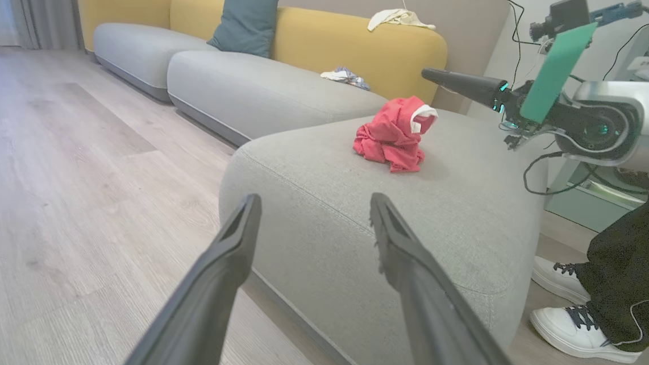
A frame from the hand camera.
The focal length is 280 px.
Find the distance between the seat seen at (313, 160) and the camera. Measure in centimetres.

51.5 centimetres.

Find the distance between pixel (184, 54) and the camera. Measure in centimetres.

144.4 centimetres.

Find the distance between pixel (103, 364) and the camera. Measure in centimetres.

47.9 centimetres.

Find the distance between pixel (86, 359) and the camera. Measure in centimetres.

47.8 centimetres.

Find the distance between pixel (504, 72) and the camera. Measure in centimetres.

138.8 centimetres.

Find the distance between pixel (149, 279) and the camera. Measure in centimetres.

64.4 centimetres.

